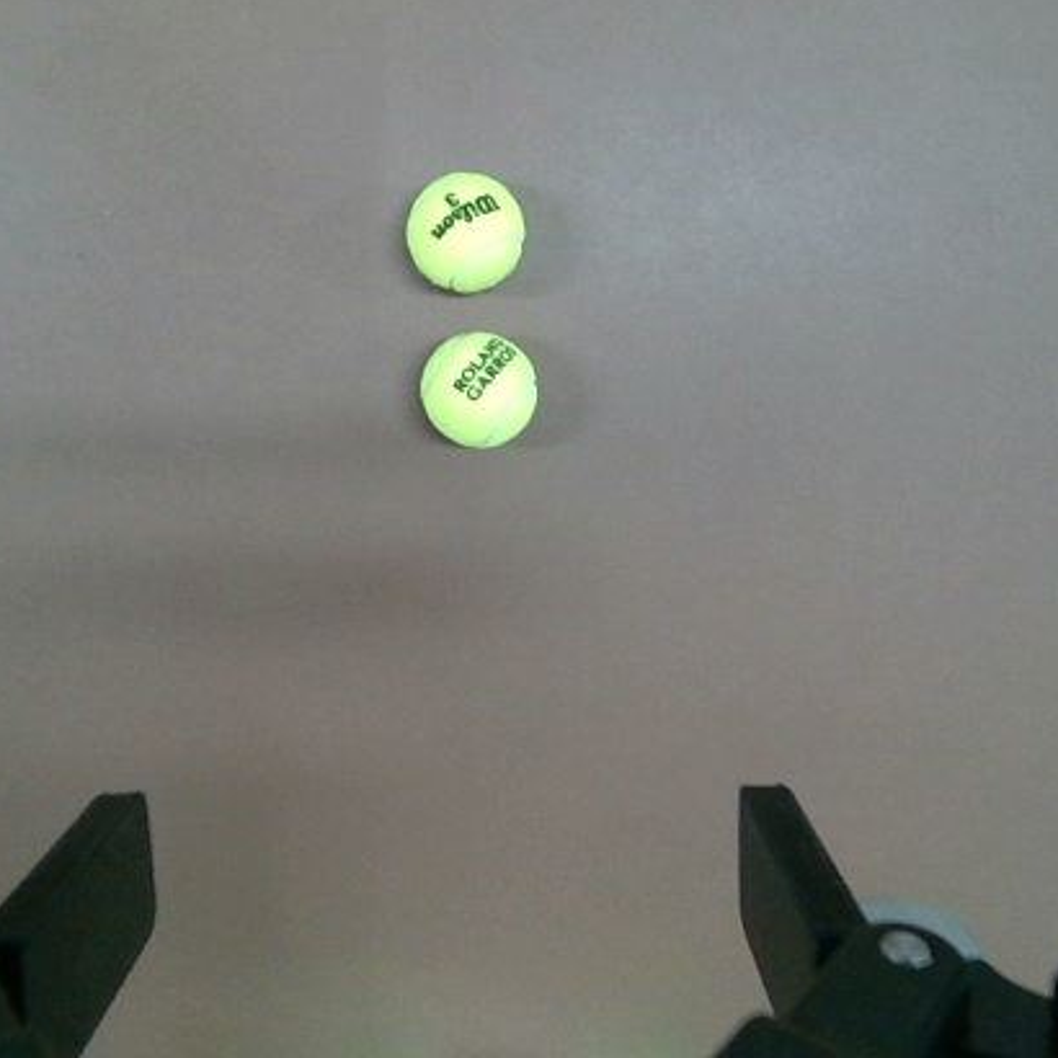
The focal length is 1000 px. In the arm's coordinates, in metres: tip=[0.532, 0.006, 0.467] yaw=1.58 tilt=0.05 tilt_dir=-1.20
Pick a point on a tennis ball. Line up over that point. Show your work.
Tennis ball: pixel (481, 393)
Where the gripper would land: (520, 437)
Gap right in the image ≈ -0.021 m
Gap up in the image ≈ 0.034 m
Image right, in the arm's axes = (cos(yaw), sin(yaw)) = (cos(1.58), sin(1.58)) = (-0.009, 1.000)
Image up, in the arm's axes = (-sin(yaw), cos(yaw)) = (-1.000, -0.009)
Move = gap right × image right + gap up × image up = -0.021 × (-0.009, 1.000) + 0.034 × (-1.000, -0.009) = (-0.034, -0.021) m
Goal = tip + move = (0.532, 0.006) + (-0.034, -0.021) = (0.498, -0.015) m
Length of the move = √((-0.034)² + (-0.021)²) = 0.040 m
Lined up before moving (within 0.02 m)? 0.040 ≥ 0.02, so no
